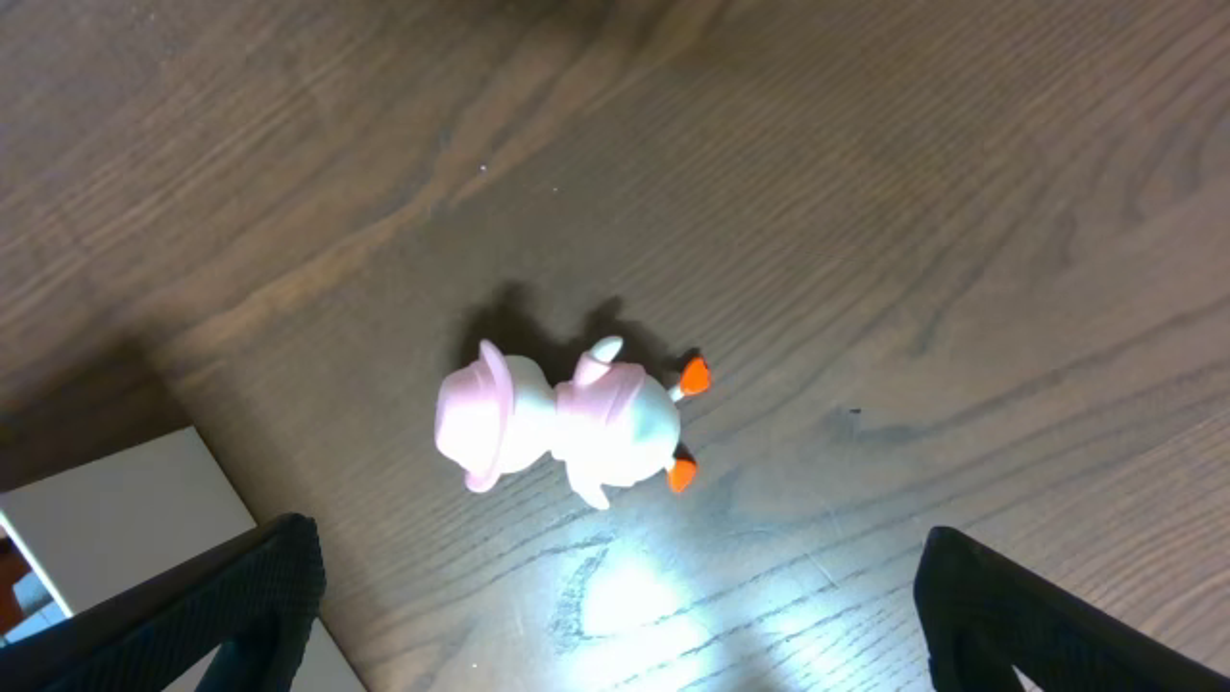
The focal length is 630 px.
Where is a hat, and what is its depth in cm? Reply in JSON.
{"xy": [475, 391], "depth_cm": 25.8}
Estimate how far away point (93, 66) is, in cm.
29.7
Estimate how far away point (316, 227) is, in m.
0.302
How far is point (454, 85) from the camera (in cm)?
29.1
